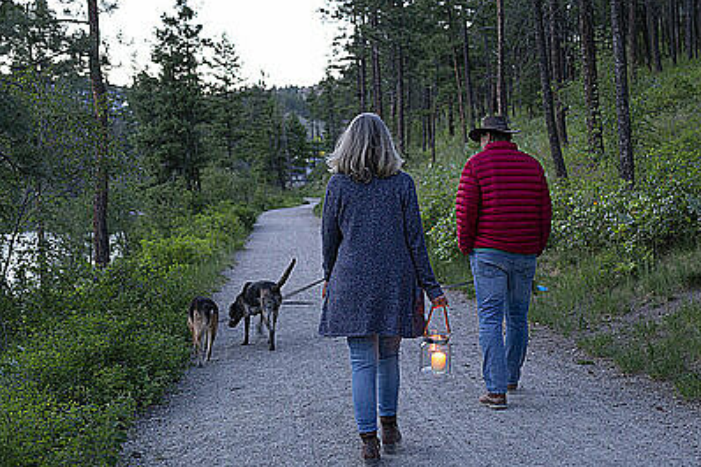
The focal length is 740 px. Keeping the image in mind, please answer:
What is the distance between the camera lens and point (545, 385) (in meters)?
6.87

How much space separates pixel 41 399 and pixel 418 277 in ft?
9.56

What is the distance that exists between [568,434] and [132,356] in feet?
15.2

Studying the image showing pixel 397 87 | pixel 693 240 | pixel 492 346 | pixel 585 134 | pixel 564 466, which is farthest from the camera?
pixel 397 87

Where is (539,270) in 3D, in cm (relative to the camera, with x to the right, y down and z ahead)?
(322, 63, 1237)

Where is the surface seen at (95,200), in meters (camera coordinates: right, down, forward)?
(-6.16, -0.83, 18.62)

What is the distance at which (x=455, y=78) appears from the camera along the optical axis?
52140 millimetres

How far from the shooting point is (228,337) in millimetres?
10761

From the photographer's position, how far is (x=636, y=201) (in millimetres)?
10829

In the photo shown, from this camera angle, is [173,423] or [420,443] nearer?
[420,443]

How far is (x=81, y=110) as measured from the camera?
49.2 ft

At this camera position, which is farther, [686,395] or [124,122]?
[124,122]

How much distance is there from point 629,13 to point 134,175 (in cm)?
2266

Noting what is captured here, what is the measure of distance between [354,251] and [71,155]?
10.0 metres

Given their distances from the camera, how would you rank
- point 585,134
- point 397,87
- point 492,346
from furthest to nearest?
point 397,87, point 585,134, point 492,346

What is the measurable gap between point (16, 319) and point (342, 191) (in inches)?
287

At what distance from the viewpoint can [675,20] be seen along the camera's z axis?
38617 mm

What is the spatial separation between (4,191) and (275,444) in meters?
8.34

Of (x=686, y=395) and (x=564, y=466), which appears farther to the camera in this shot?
(x=686, y=395)

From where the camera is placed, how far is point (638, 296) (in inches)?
368

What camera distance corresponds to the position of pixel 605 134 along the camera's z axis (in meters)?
16.9

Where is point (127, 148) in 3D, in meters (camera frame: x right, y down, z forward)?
(-6.18, -2.38, 21.19)

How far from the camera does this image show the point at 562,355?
8.05 meters
